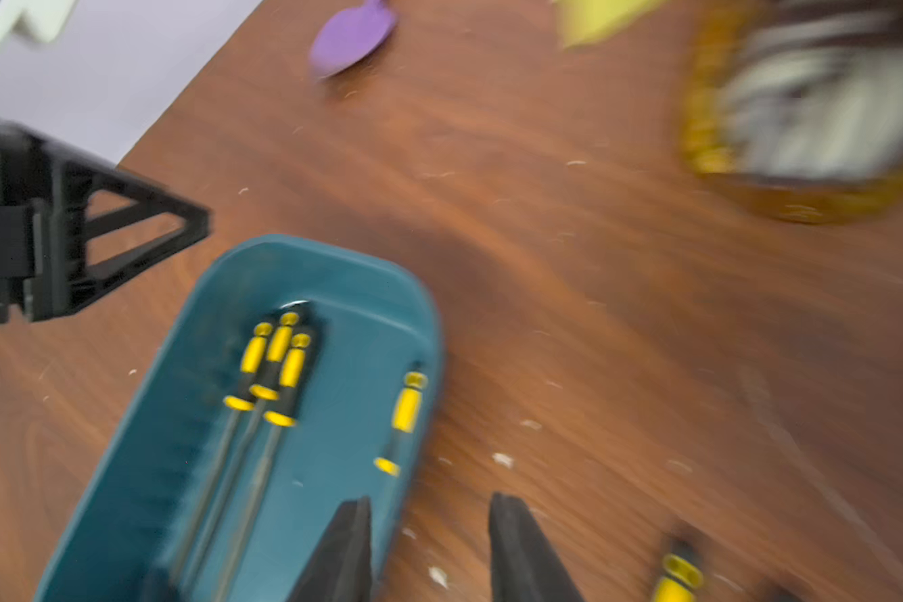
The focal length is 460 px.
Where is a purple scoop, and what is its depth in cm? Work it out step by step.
Pixel: (356, 32)
Edges: (310, 62), (389, 8)
Size in the image = √((389 − 310)² + (62 − 8)²) = 96 px
True size ≈ 9.3 cm
Distance from the camera = focal length × true size ÷ size in the image = 460 × 9.3 ÷ 96 = 44.6 cm
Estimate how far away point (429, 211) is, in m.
0.346
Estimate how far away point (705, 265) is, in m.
0.273
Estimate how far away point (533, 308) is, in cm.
29.2
